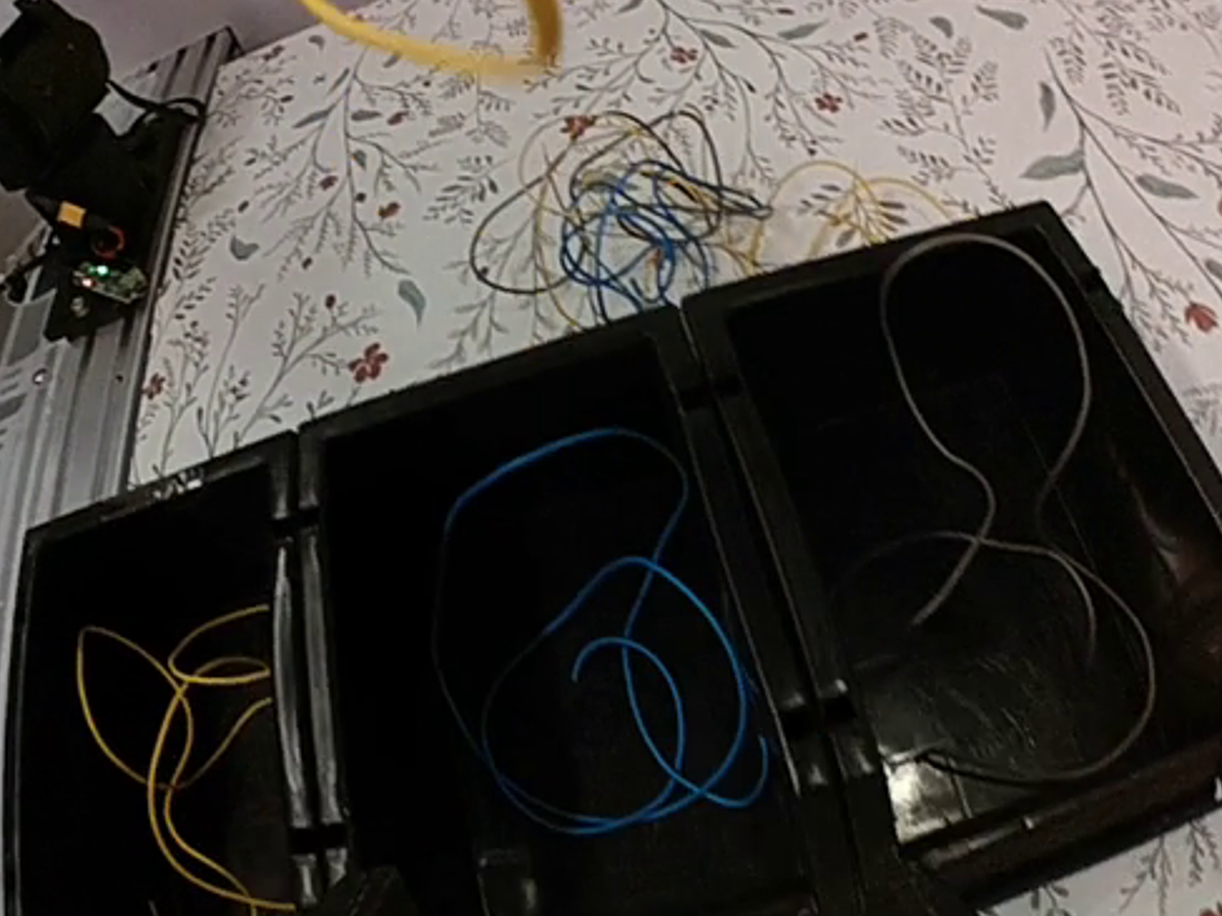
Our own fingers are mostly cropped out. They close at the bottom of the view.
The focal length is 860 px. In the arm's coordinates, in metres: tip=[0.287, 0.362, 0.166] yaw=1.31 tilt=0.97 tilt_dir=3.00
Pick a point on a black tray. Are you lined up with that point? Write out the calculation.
Black tray: at (844, 475)
Going straight down, the gripper lands at: (718, 912)
Gap right in the picture ≈ 0.048 m
Gap up in the picture ≈ 0.137 m
Picture right, in the arm's axes = (cos(yaw), sin(yaw)) = (cos(1.31), sin(1.31)) = (0.258, 0.966)
Picture up, in the arm's axes = (-sin(yaw), cos(yaw)) = (-0.966, 0.258)
Move = gap right × picture right + gap up × picture up = 0.048 × (0.258, 0.966) + 0.137 × (-0.966, 0.258) = (-0.120, 0.082) m
Target = tip + move = (0.287, 0.362) + (-0.120, 0.082) = (0.167, 0.444) m
Length of the move = √((-0.120)² + 0.082²) = 0.145 m
Lined up (within 0.02 m)? 0.145 ≥ 0.02, so no
